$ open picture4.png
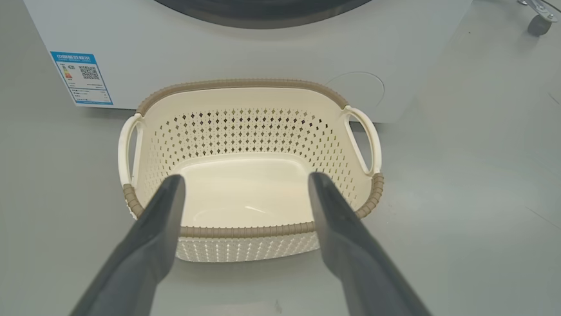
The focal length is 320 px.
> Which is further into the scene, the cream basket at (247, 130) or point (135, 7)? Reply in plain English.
Probably the cream basket at (247, 130).
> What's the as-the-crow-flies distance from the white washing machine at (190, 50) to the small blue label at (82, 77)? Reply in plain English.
They're about 18 centimeters apart.
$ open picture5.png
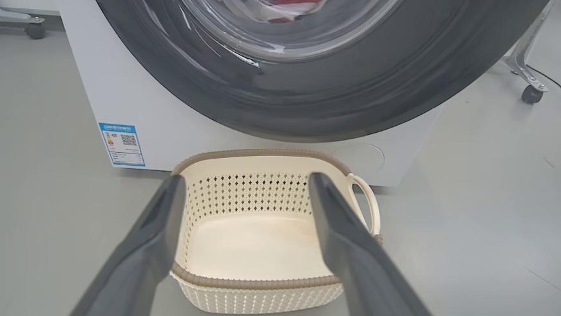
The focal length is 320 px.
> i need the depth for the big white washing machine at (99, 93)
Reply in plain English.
Somewhere near 47 centimeters.
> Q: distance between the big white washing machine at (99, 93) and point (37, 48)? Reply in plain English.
About 77 centimeters, straight-line.
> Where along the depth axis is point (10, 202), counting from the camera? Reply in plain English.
Close to 54 centimeters.
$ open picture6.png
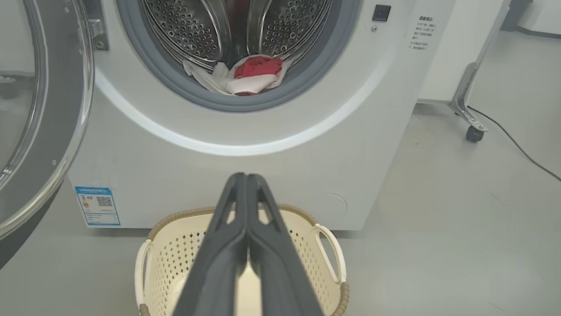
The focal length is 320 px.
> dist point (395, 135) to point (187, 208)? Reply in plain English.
39 centimeters
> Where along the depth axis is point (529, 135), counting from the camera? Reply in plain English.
Around 133 centimeters.
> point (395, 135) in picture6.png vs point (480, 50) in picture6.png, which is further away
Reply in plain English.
Point (480, 50) in picture6.png sits farther back.
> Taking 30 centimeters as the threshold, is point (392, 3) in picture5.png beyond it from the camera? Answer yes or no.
yes
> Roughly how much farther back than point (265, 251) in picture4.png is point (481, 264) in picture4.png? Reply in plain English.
It's 13 centimeters deeper.
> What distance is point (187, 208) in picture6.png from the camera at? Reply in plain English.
Point (187, 208) in picture6.png sits about 58 centimeters away.
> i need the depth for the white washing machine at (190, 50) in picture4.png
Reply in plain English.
Close to 43 centimeters.
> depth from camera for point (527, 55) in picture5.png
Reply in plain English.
Roughly 120 centimeters.
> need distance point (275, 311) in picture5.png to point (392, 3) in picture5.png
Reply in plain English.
Somewhere around 43 centimeters.
